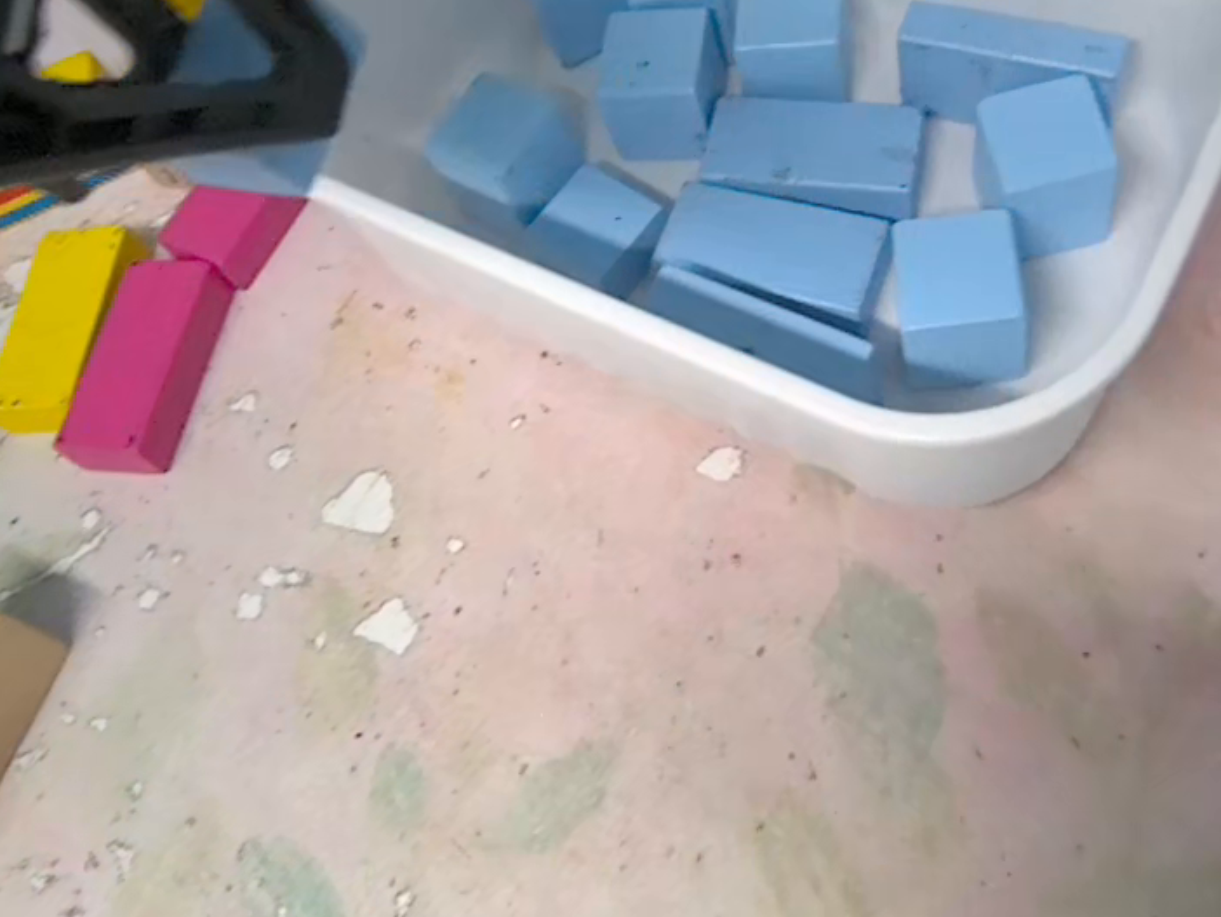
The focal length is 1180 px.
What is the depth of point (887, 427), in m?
0.235
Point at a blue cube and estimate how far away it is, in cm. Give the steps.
Location: (1044, 129)
Opposite edges: (980, 184), (1115, 151)
Size in pixels = sqrt((1115 - 980)**2 + (184 - 151)**2) = 139 px
True size ~ 3.4 cm
Distance from the camera = focal length * true size / size in pixels = 1180 * 3.4 / 139 = 28.9 cm
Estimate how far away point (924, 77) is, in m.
0.339
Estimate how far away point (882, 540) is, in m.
0.295
